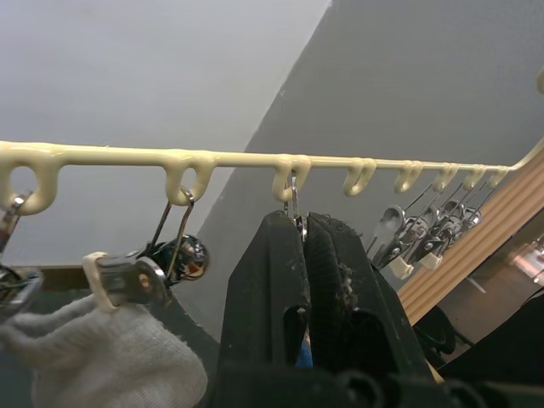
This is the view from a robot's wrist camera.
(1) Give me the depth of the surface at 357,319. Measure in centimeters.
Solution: 6 cm
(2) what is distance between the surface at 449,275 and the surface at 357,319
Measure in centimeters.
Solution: 46 cm
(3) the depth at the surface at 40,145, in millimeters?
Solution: 88 mm
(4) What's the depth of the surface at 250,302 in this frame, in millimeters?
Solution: 63 mm
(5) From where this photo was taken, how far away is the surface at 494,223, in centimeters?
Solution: 42 cm
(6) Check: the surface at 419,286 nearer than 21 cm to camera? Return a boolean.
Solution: false
